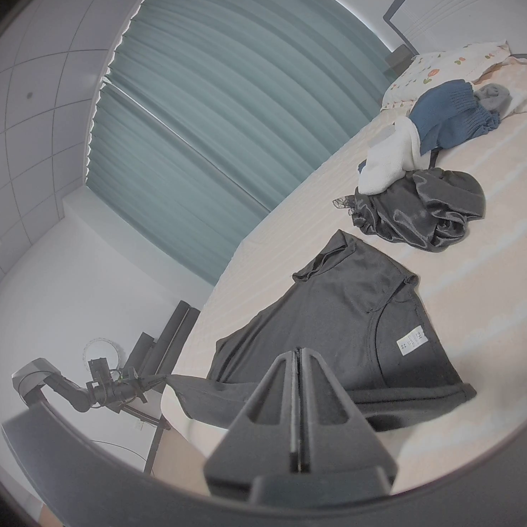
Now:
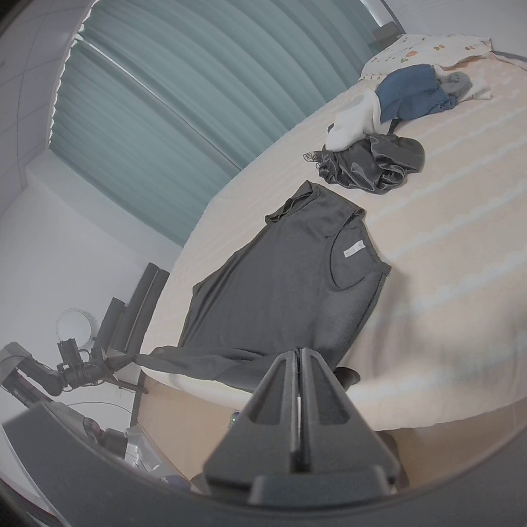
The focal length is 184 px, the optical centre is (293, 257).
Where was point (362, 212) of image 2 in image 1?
[415, 279]
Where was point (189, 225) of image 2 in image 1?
[220, 264]
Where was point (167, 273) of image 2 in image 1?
[197, 312]
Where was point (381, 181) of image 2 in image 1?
[437, 235]
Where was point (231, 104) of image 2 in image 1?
[257, 147]
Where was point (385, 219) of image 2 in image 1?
[448, 291]
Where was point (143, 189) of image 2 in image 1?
[176, 229]
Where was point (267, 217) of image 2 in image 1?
[295, 275]
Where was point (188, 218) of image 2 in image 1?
[219, 258]
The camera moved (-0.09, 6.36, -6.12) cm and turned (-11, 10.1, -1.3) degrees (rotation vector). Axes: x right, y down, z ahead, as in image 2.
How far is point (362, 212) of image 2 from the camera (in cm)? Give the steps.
Same point in image 1: (415, 279)
Lens distortion: too large to triangulate
Estimated depth ≈ 29.2 cm
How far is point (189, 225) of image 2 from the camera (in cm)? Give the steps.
Same point in image 1: (220, 264)
Lens distortion: too large to triangulate
Estimated depth ≈ 223.5 cm
